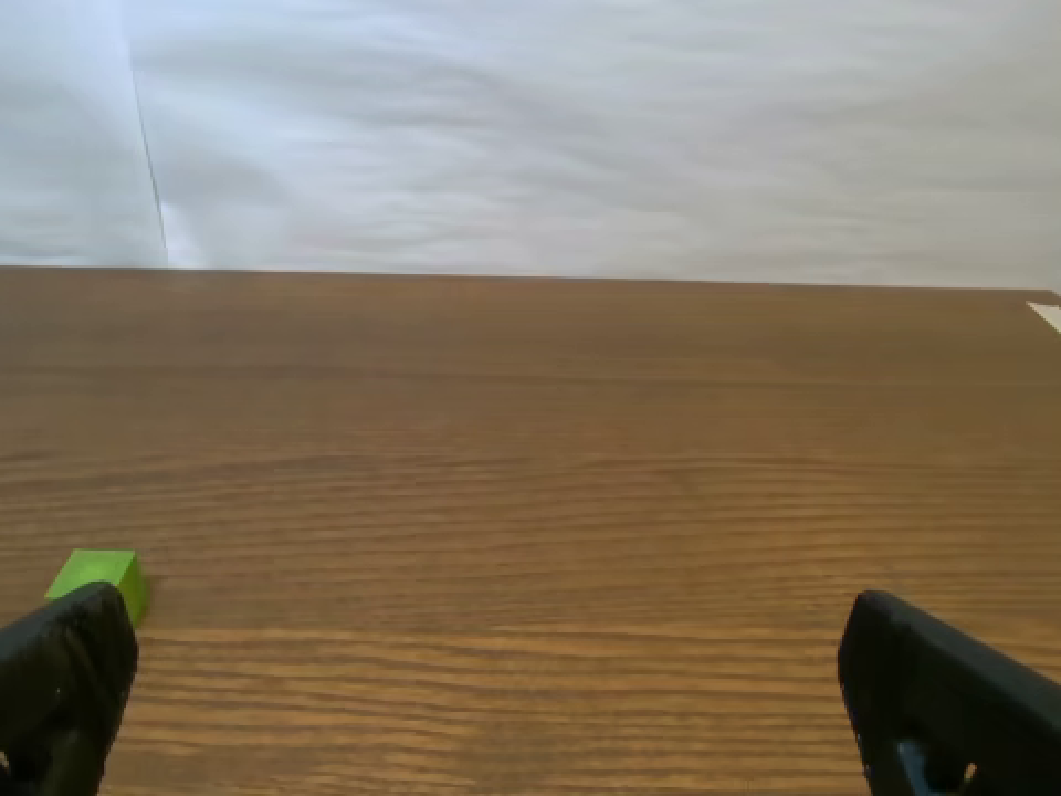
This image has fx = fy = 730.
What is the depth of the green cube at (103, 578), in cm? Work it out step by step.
Real span ~ 3.4 cm
Edge pixels: (63, 567), (146, 591)
Span in pixels = sqrt((146 - 63)**2 + (591 - 567)**2) = 86 px
Distance from the camera = focal length * real span / span in pixels = 730 * 3.4 / 86 = 28.9 cm
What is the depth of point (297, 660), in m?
0.30
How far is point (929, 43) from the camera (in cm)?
55.1
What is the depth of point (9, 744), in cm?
7.5
